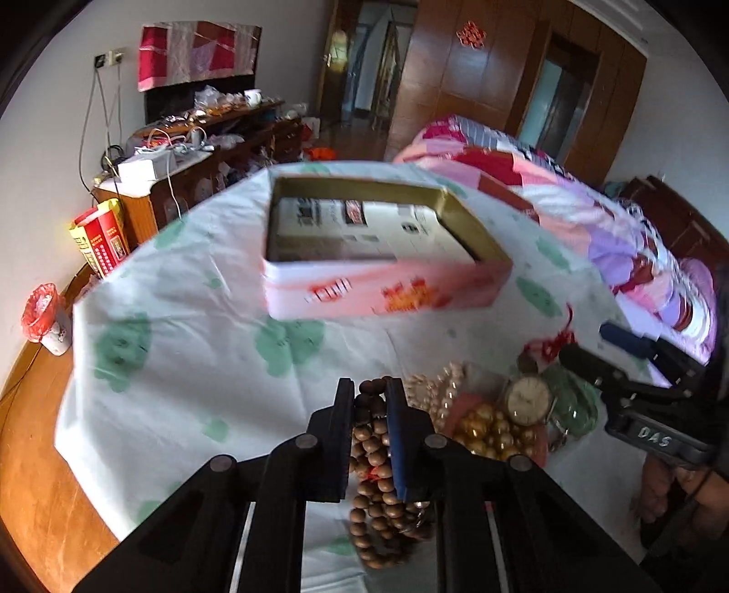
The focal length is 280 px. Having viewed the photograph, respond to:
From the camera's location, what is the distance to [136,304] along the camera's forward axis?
0.503 feet

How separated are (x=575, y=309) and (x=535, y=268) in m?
0.072

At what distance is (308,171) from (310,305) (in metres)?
0.256

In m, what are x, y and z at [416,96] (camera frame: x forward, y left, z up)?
(2.271, -0.516, 2.305)

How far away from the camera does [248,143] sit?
120.4 cm

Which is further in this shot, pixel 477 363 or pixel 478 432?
pixel 477 363

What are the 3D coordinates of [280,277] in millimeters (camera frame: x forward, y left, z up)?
(161, 52, 22)

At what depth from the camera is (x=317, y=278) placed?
0.169 meters

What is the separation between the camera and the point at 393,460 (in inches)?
2.96

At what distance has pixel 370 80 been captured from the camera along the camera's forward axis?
335.6cm

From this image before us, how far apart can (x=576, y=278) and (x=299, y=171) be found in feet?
1.333

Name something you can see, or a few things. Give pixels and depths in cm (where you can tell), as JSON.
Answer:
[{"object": "pearl strand", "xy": [433, 390]}, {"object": "wristwatch", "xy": [529, 402], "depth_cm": 14.4}]

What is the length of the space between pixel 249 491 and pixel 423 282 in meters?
0.166

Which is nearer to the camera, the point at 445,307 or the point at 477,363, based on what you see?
the point at 477,363

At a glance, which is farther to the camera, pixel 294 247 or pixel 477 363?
pixel 294 247

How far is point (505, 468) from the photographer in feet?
0.211

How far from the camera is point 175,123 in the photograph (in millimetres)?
828

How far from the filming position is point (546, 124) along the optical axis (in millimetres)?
2439
